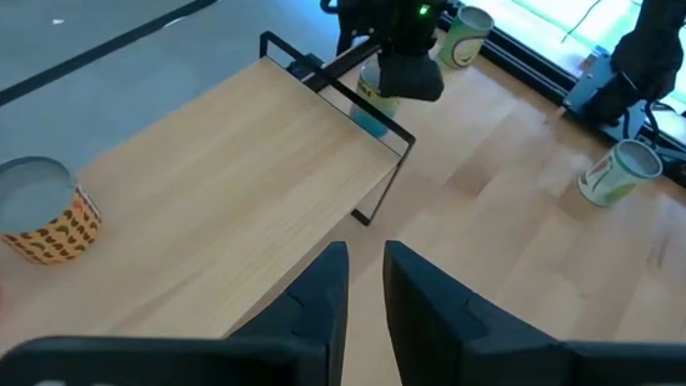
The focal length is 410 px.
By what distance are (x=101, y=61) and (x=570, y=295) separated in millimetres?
1925

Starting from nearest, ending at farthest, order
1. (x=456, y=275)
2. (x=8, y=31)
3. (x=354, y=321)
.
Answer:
(x=354, y=321), (x=456, y=275), (x=8, y=31)

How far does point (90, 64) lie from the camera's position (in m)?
1.687

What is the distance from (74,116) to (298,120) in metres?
1.526

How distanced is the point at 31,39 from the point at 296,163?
6.505 feet

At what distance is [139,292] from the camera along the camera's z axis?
0.301 m

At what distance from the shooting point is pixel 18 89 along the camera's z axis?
1551 mm

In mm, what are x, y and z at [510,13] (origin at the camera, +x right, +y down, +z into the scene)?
(350, -378, 855)

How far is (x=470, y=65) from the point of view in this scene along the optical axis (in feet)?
2.472

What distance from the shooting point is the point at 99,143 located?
1.493 metres

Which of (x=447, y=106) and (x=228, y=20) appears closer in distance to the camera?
(x=447, y=106)

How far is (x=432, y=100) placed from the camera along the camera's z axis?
45.4 centimetres

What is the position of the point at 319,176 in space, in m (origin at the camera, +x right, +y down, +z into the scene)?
(-0.023, -0.016, 0.386)

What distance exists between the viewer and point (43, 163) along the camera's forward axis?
0.281m

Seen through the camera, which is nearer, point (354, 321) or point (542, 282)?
point (354, 321)

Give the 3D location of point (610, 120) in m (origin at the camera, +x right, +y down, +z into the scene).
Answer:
(0.453, -0.123, 0.700)

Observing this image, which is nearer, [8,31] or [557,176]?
[557,176]

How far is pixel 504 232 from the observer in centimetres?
57.3

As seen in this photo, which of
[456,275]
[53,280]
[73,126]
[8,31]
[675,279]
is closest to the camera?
[53,280]

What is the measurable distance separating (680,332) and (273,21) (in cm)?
202.9

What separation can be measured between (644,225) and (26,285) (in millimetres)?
770

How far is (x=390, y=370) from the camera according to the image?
44.9cm
